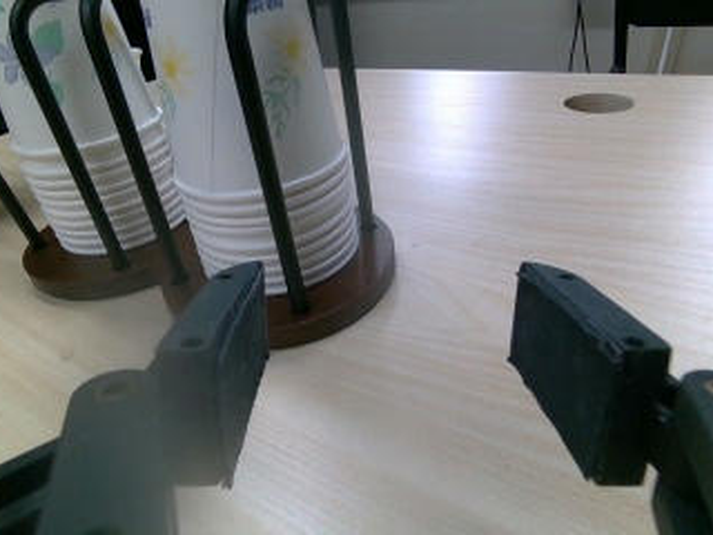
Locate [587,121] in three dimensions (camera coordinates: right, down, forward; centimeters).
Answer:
(16.4, -10.4, 34.5)

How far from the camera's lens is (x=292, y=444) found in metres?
0.153

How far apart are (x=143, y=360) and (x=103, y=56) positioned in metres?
0.113

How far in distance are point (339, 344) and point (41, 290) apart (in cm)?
16.4

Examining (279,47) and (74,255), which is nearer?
(279,47)

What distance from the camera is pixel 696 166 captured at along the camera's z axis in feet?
0.893

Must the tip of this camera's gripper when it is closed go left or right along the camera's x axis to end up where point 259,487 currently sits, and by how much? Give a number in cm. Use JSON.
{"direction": "left", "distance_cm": 3.6}

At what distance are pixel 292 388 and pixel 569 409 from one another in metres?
0.109

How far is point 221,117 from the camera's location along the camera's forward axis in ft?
0.523

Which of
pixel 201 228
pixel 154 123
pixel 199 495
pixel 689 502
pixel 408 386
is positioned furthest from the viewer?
pixel 154 123

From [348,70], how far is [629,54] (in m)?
1.413

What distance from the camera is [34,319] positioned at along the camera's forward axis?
22.3 centimetres

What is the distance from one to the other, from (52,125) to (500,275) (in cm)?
19.4

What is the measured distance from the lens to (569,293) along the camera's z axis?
8.7 cm

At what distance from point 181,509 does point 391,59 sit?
1678 mm

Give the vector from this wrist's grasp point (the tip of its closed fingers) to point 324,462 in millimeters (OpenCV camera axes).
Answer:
(-17, 53, 34)

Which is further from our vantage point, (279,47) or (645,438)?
(279,47)

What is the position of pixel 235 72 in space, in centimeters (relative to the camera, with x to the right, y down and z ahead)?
(-3.4, -5.5, 13.5)

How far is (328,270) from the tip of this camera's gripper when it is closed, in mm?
93

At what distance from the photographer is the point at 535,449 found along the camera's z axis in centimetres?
14.3

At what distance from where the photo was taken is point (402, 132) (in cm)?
36.9

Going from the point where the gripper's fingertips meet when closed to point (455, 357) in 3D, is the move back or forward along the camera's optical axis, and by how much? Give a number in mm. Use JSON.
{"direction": "forward", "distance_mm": 63}

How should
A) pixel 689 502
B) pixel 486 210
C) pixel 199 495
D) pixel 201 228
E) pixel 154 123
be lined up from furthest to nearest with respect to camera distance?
pixel 486 210 > pixel 154 123 > pixel 201 228 > pixel 199 495 > pixel 689 502

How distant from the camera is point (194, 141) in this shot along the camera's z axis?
16.7 cm

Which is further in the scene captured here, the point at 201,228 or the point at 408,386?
the point at 201,228

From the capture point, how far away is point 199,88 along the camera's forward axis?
0.156m

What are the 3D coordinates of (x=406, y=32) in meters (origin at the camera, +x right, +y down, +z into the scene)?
(0.160, -0.751, 1.544)
